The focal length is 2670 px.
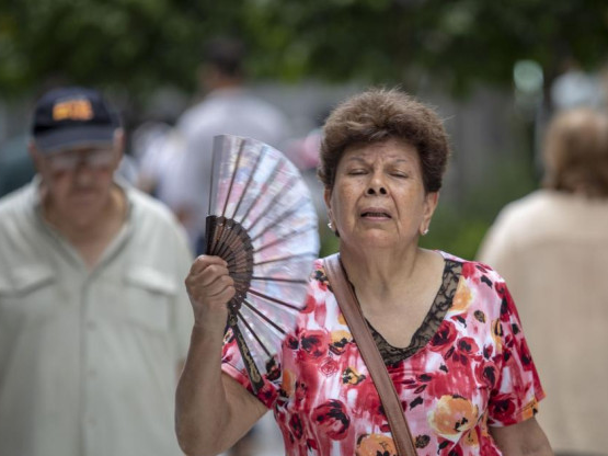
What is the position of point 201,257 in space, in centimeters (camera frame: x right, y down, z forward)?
(-21, 6, 535)

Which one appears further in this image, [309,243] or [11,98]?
[11,98]

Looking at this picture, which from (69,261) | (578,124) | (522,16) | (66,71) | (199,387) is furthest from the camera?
(66,71)

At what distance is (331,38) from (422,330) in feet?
41.9

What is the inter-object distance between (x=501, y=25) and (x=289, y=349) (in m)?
13.3

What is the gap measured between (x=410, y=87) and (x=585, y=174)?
25.9ft

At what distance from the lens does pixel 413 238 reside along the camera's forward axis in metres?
5.95

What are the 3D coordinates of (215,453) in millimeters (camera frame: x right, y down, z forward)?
(-190, 482, 5729)

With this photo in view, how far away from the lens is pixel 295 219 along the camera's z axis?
5.65 metres

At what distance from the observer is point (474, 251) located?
16624 mm

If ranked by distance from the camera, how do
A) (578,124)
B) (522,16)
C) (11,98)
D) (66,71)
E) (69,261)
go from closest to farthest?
(69,261), (578,124), (522,16), (66,71), (11,98)

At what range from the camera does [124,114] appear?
1308 inches

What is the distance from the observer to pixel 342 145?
5.85m

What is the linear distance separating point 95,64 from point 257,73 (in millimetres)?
1917

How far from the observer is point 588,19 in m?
19.4

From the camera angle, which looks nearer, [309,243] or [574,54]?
[309,243]

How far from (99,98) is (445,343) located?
349 centimetres

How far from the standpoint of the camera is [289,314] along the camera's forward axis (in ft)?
18.4

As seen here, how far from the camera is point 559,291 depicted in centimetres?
1128

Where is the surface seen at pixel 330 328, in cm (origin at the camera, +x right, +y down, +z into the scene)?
(6, 21, 570)

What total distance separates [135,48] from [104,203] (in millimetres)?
15862

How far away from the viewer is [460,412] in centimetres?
565

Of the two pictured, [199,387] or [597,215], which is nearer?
[199,387]
